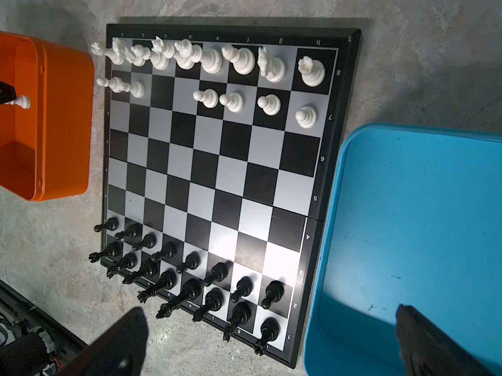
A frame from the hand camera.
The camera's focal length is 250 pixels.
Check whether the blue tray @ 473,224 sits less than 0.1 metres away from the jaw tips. no
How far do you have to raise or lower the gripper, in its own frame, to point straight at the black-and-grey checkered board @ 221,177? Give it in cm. 2.5 centimetres down
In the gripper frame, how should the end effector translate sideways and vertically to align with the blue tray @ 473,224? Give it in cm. 14.9 centimetres to the right / 2.4 centimetres down
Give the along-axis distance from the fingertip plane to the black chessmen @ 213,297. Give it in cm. about 11.8 centimetres
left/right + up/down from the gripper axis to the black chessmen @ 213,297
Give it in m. 0.055 metres to the left / 0.132 metres down
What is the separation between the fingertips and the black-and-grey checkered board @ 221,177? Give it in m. about 0.168 metres
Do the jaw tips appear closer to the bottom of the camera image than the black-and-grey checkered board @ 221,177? yes
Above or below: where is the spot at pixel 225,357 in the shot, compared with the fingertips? below
